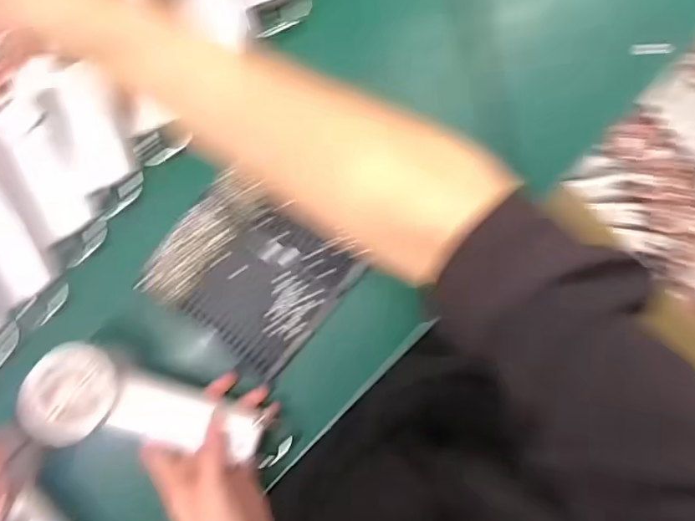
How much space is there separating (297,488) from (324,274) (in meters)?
0.269

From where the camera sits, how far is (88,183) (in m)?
0.414

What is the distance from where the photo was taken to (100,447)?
40.4 cm

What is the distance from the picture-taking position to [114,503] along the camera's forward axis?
0.412m

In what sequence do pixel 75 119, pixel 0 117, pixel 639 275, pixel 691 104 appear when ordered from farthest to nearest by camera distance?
pixel 691 104 > pixel 75 119 > pixel 0 117 > pixel 639 275

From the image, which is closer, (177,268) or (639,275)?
(639,275)

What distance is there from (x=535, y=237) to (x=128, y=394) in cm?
30.1

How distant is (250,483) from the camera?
397 millimetres

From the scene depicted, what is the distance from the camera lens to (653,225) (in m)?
0.966

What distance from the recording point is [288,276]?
40.9cm

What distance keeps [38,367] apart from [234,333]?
0.470ft

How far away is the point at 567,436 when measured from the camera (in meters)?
0.207

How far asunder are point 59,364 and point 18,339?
8.4cm

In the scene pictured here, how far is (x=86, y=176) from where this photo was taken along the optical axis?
0.413m

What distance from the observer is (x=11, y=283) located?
0.399m

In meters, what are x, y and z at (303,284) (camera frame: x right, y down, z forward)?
(-0.037, 0.020, 0.410)

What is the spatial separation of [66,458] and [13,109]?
27.5 cm

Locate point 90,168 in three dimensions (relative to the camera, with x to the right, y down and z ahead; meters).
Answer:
(-0.217, -0.078, 0.416)

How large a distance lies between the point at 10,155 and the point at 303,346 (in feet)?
0.898

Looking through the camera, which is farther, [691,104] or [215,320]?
[691,104]

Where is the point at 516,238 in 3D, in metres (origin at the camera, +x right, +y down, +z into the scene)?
(0.079, -0.010, 0.247)

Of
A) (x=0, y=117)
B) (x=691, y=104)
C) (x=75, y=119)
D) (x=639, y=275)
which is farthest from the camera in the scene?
(x=691, y=104)

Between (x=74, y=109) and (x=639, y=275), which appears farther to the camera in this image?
(x=74, y=109)
